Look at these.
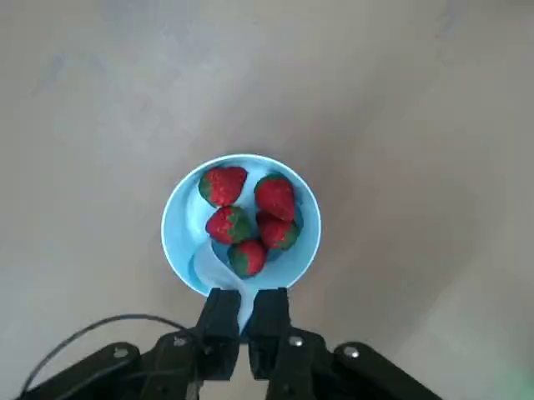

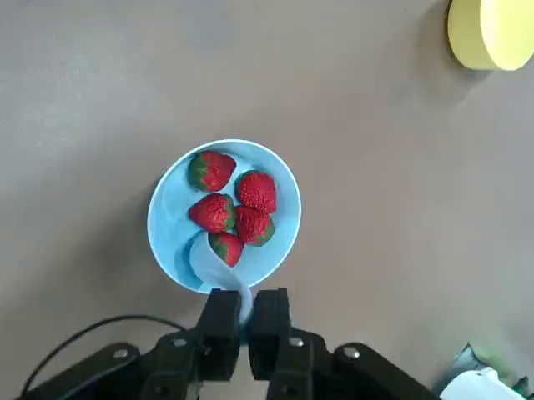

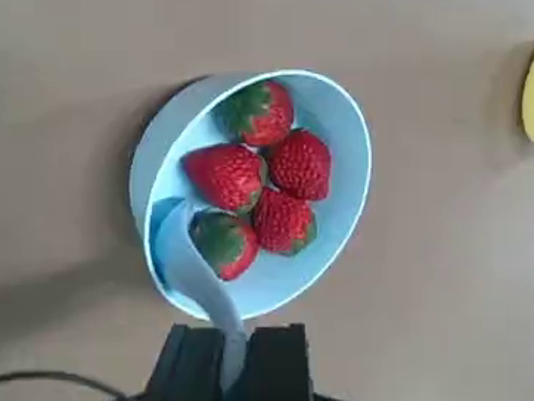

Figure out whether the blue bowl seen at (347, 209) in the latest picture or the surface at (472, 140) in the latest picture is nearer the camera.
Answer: the blue bowl seen at (347, 209) in the latest picture
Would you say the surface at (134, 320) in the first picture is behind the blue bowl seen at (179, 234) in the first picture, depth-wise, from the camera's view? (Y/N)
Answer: Y
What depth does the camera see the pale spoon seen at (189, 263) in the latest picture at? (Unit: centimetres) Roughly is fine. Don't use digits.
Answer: twenty-one centimetres
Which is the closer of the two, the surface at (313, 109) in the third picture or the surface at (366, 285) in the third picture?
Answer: the surface at (313, 109) in the third picture
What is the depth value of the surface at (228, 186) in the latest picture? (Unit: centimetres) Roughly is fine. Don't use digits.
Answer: twenty-six centimetres
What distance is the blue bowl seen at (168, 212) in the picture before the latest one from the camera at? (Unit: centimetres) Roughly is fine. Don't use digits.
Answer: twenty-five centimetres
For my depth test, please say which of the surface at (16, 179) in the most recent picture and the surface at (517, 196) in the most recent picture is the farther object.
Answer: the surface at (517, 196) in the most recent picture
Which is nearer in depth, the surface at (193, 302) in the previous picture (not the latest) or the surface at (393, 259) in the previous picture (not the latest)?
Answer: the surface at (193, 302) in the previous picture (not the latest)
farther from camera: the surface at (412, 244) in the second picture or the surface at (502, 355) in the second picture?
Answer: the surface at (502, 355) in the second picture
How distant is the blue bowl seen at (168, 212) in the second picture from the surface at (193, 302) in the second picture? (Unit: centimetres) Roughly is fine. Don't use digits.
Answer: nine centimetres
